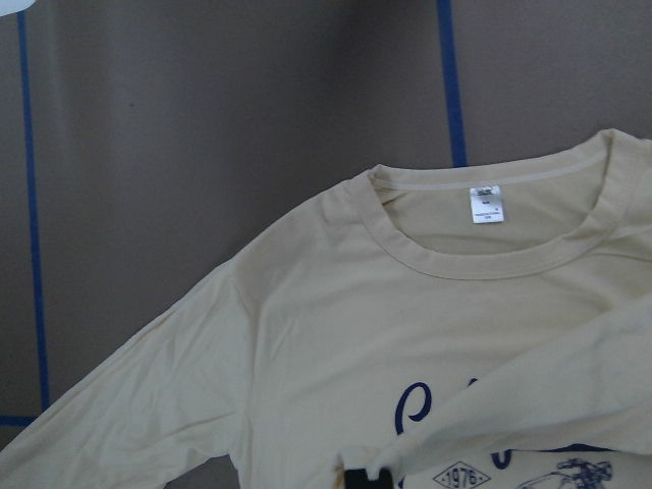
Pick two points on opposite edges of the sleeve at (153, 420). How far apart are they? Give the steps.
Real size ≈ 12.5 cm
Endpoints: (104, 361), (192, 468)
Size in the image = √((192 − 104)² + (468 − 361)²) = 139 px
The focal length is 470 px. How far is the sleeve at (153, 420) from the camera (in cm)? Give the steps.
Distance from the camera = focal length × real size / size in the image = 470 × 12.5 / 139 = 42.3 cm
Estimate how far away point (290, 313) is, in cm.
37.8
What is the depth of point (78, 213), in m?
0.44
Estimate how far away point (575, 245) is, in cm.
31.9
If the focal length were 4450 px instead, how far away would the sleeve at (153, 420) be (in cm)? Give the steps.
Distance from the camera = focal length × real size / size in the image = 4450 × 12.5 / 139 = 400.2 cm
